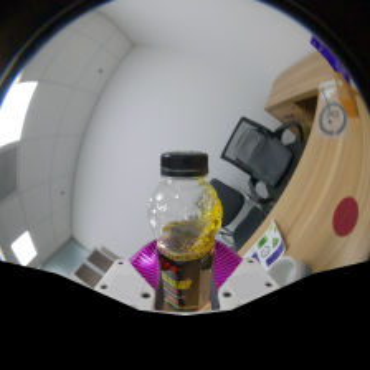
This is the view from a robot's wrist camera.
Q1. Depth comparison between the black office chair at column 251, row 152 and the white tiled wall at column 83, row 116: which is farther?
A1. Farther: the white tiled wall

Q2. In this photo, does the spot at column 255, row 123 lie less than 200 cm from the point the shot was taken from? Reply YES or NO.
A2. YES

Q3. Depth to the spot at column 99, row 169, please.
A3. Somewhere near 165.2 cm.

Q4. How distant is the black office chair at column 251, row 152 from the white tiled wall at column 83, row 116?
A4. Roughly 197.1 cm in a straight line.

